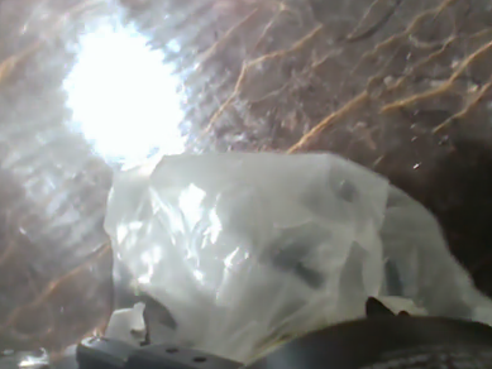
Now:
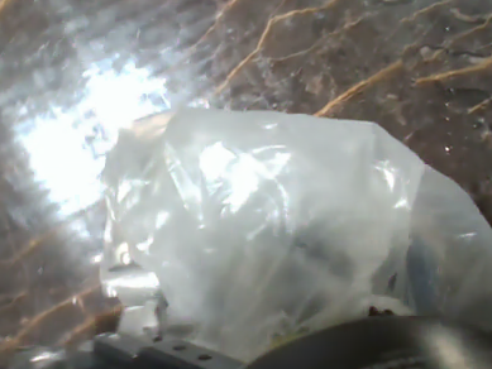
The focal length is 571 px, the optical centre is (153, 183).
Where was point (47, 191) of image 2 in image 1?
[59, 239]
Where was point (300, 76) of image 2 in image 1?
[275, 114]
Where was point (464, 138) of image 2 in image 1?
[431, 155]
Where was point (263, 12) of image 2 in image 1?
[237, 59]
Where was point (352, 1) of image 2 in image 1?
[317, 42]
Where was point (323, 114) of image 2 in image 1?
[298, 147]
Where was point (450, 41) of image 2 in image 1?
[411, 68]
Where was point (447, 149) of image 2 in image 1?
[415, 167]
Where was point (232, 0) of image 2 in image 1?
[208, 51]
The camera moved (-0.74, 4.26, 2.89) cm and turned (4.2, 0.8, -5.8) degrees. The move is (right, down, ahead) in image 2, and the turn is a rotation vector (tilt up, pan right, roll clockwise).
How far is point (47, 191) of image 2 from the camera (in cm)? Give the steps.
Match in image 1: (59, 239)
Lens distortion: small
Corrected for the turn = (59, 239) rotated by (-4.2, -0.8, 5.8) degrees = (43, 271)
Parallax in y = 271 − 191 = 80 px
Pixels from centre = 271 − 183 = 88 px
Depth = (focal length × move down − pixels from centre × move ahead) / parallax = (571 × 4.26 − 88 × 2.89) / 80 = (2432.46 − 254.32) / 80 = 2178.14 / 80 = 27.2 cm
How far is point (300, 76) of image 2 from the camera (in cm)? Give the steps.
Match in image 1: (275, 114)
Lens distortion: small
Corrected for the turn = (275, 114) rotated by (-4.2, -0.8, 5.8) degrees = (270, 168)
Parallax in y = 168 − 76 = 92 px
Pixels from centre = 168 − 183 = -15 px
Depth = (focal length × move down − pixels from centre × move ahead) / parallax = (571 × 4.26 − (-15) × 2.89) / 92 = (2432.46 − (-43.35)) / 92 = 2475.81 / 92 = 26.9 cm
